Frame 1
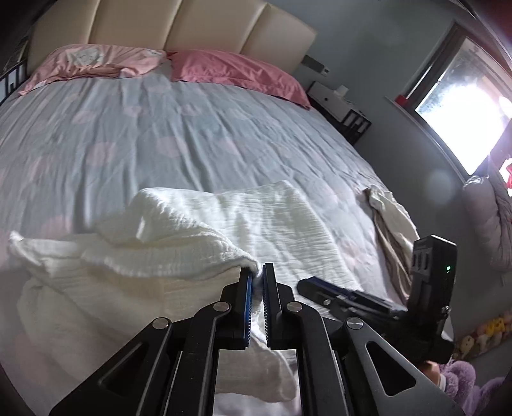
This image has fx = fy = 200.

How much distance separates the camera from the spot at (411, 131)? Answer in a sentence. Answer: The camera is separated from the spot at (411, 131) by 1101 mm.
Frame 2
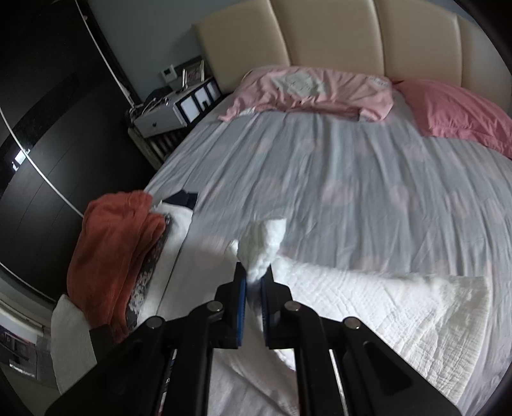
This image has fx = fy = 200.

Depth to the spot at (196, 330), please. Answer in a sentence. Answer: The image puts the spot at (196, 330) at a depth of 63 mm.
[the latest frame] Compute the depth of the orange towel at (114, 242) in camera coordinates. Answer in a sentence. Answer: The distance between the camera and the orange towel at (114, 242) comes out to 283 mm.
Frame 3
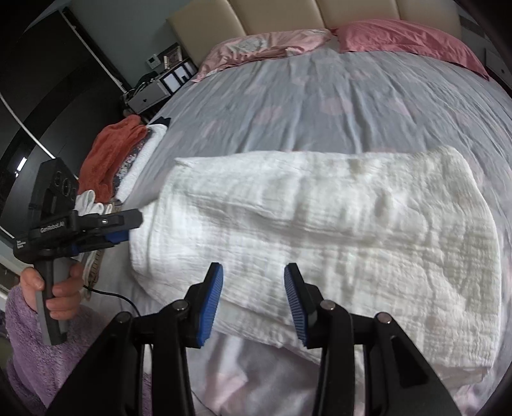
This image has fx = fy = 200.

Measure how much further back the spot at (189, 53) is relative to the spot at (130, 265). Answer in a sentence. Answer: The additional distance from the camera to the spot at (189, 53), beyond the spot at (130, 265), is 658 mm.
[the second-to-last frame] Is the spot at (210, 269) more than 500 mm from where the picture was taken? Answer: nope
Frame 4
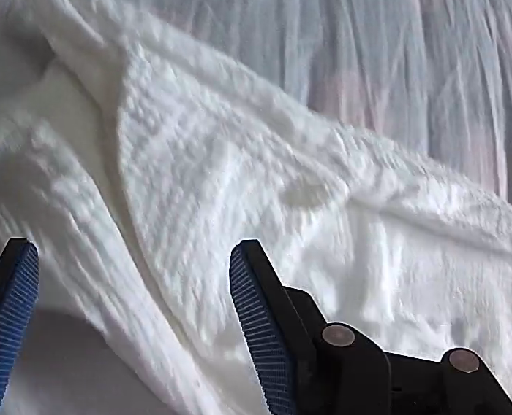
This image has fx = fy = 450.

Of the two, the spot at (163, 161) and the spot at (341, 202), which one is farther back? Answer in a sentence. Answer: As for the spot at (163, 161) and the spot at (341, 202), the farther away is the spot at (341, 202).
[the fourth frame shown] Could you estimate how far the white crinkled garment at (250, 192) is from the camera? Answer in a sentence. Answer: The distance between the camera and the white crinkled garment at (250, 192) comes out to 233 mm.
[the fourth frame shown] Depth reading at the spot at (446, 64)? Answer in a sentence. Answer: The distance between the camera and the spot at (446, 64) comes out to 367 mm.
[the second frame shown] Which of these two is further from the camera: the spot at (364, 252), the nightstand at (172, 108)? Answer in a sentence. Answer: When the spot at (364, 252) and the nightstand at (172, 108) are compared by camera distance, the farther is the nightstand at (172, 108).
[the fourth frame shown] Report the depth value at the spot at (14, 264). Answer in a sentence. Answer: The distance between the camera and the spot at (14, 264) comes out to 95 mm.
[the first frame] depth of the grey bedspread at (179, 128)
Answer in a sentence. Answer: Along the camera's viewing axis, the grey bedspread at (179, 128) is 380 mm out.
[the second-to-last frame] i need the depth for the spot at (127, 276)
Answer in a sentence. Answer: Relative to the camera, the spot at (127, 276) sits at a depth of 303 mm.
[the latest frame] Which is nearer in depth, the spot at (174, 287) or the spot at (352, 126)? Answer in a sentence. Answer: Of the spot at (174, 287) and the spot at (352, 126), the one in front from the camera's view is the spot at (174, 287).
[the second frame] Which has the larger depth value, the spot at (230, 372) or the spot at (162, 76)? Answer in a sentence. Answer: Measured from the camera, the farther of the spot at (230, 372) and the spot at (162, 76) is the spot at (162, 76).
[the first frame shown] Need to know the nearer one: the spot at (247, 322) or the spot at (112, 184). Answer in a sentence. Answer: Between the spot at (247, 322) and the spot at (112, 184), the one more in the foreground is the spot at (247, 322).
